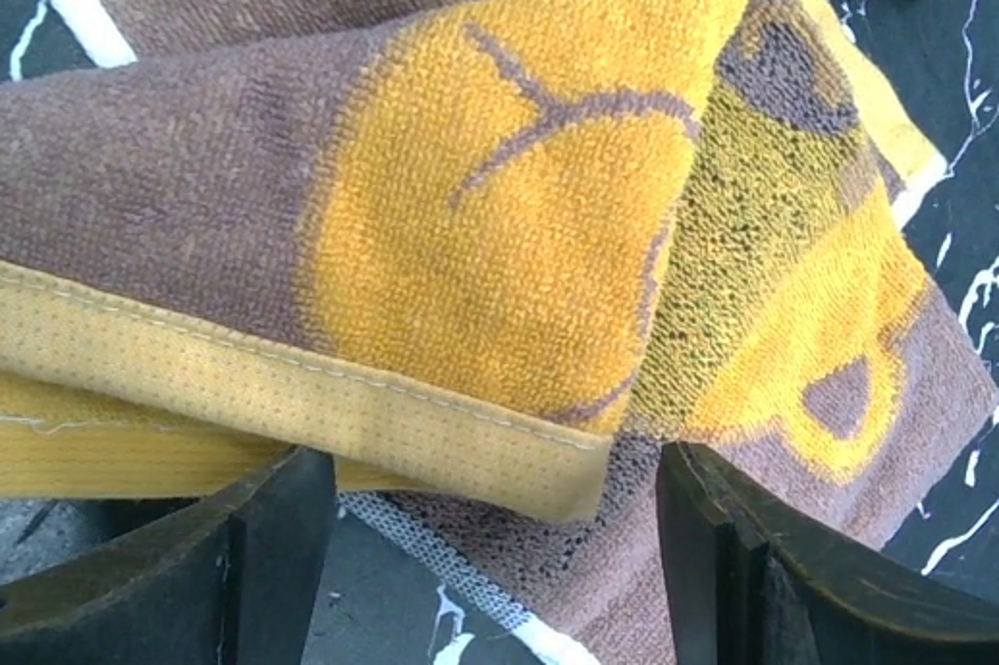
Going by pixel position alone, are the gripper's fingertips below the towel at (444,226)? yes
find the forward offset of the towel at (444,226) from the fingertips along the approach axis 1.6 centimetres
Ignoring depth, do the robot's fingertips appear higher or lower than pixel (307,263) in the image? lower
